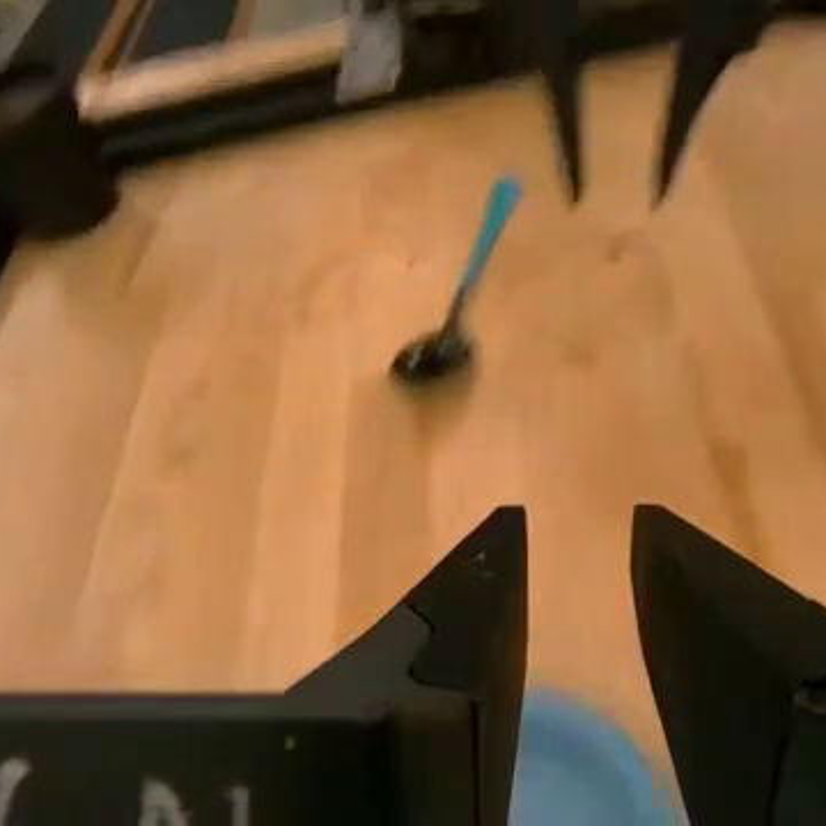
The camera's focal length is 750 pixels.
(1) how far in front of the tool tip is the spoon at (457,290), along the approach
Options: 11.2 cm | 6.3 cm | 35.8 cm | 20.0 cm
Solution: 35.8 cm
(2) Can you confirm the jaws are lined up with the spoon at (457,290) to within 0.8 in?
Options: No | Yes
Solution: No
